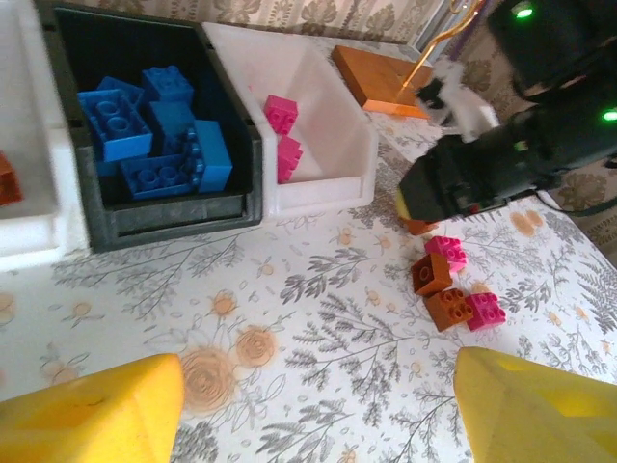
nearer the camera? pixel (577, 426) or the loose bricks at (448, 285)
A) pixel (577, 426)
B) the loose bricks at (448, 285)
A)
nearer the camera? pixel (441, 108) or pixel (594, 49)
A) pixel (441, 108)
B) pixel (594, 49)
B)
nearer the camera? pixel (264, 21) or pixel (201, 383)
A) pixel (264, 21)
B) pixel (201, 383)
B)
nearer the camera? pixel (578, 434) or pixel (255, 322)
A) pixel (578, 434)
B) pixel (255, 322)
A)
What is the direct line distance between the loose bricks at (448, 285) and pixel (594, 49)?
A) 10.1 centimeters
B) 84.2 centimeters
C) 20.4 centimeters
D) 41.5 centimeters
C)
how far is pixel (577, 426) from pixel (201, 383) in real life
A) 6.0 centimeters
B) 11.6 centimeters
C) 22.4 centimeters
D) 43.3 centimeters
C)
